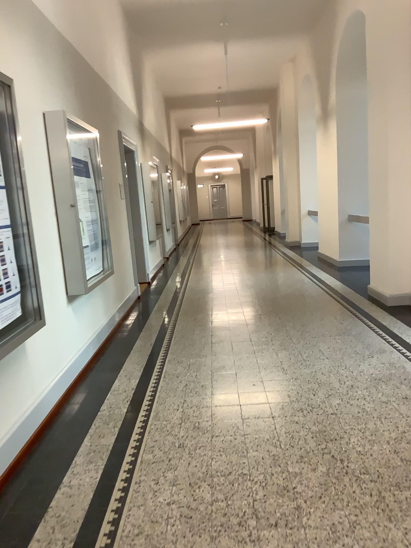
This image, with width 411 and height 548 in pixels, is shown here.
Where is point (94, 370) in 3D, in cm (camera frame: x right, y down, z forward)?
(-100, 87, 407)

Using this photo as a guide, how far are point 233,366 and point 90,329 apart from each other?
1442 millimetres

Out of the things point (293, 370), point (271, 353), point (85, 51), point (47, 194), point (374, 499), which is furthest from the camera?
point (85, 51)

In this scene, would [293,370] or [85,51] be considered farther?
[85,51]

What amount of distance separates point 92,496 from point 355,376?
2133 mm

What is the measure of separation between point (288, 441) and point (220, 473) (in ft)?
1.60

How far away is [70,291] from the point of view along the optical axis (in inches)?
148

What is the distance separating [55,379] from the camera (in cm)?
335

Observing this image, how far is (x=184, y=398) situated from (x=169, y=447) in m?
0.66

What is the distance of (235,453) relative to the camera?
2.58 metres

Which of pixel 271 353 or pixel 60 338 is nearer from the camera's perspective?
pixel 60 338

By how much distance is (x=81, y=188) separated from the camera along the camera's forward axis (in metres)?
4.18

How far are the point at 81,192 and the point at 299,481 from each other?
3.05m

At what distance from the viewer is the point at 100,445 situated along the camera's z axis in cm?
278

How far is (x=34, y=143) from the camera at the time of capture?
337 centimetres

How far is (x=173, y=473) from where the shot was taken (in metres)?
2.44

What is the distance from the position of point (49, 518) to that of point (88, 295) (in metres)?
2.40

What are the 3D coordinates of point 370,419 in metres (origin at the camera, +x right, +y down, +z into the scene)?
(1.02, 0.92, 2.85)

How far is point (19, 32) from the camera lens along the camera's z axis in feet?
10.4

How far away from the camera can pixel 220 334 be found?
15.8 ft

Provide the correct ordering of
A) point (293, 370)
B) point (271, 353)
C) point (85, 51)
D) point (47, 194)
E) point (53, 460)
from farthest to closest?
1. point (85, 51)
2. point (271, 353)
3. point (293, 370)
4. point (47, 194)
5. point (53, 460)

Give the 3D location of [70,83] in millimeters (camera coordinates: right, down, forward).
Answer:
(-1304, -1815, 4391)
